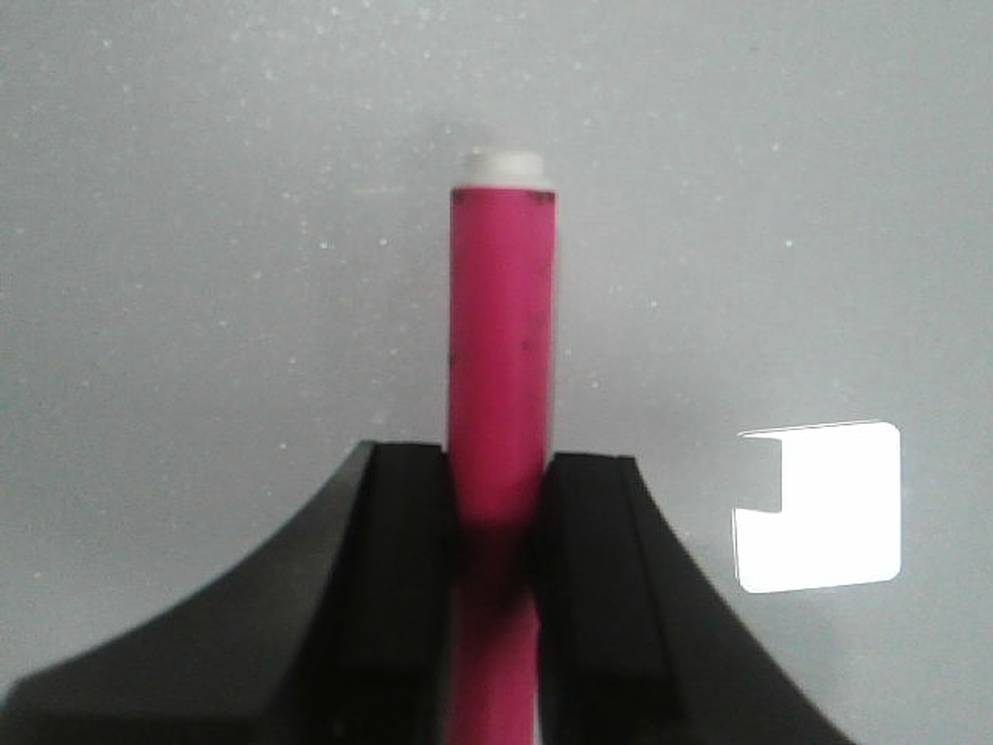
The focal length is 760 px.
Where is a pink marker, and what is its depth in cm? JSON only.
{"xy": [505, 202], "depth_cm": 9.9}
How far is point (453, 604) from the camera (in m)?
0.113
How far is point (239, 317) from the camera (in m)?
0.146
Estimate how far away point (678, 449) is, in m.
0.153
